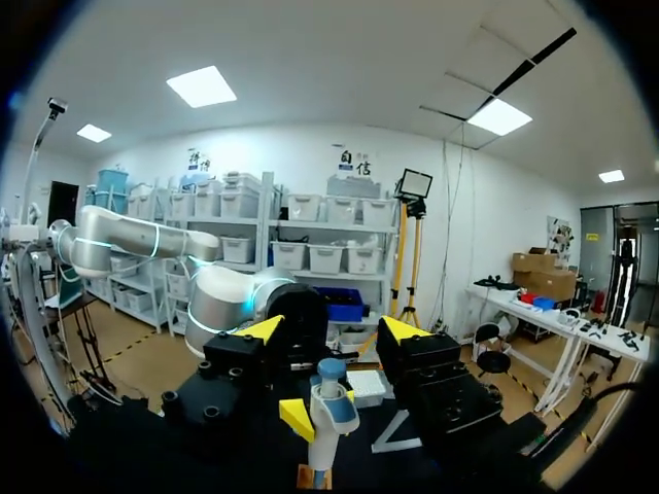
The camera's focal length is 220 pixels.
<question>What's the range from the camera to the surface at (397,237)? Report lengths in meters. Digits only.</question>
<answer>1.760</answer>
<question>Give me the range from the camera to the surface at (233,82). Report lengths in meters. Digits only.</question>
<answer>1.490</answer>
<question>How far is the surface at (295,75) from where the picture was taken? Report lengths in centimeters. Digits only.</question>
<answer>148.4</answer>
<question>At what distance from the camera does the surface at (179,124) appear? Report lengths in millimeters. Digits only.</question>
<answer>2062</answer>
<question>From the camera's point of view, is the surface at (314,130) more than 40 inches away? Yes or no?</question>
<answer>yes</answer>
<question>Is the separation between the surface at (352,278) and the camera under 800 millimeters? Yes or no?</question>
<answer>no</answer>
